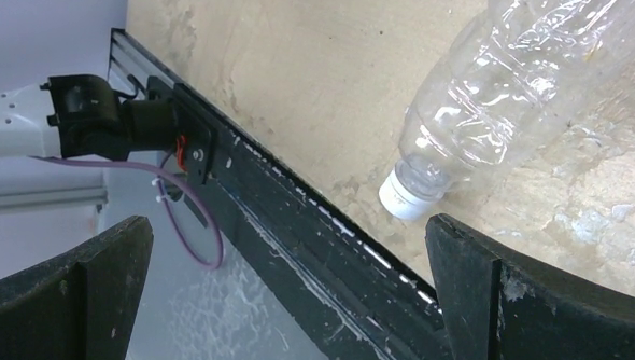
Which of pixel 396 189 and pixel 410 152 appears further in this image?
pixel 396 189

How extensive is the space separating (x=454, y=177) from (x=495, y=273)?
14.6 centimetres

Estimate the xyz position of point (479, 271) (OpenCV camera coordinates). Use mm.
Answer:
(37, 21, 109)

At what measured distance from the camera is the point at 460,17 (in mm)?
277

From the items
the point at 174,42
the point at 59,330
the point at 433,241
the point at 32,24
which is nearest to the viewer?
the point at 59,330

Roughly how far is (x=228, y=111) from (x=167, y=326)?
35.5 cm

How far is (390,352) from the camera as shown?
0.340m

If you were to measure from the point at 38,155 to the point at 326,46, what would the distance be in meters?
0.326

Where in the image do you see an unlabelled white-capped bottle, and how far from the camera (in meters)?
[538, 58], 0.190 meters

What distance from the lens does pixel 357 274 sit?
36.0cm

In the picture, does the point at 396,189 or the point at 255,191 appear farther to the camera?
the point at 255,191

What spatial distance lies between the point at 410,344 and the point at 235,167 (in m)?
0.256

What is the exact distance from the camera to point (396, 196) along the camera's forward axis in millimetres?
269

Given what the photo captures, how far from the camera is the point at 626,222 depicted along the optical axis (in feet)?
0.727

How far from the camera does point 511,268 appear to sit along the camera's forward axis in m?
0.098

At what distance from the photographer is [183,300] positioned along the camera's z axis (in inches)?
24.07

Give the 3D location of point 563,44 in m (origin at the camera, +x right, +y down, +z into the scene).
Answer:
(0.095, -0.052, 0.183)

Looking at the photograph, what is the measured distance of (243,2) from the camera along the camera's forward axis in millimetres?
454
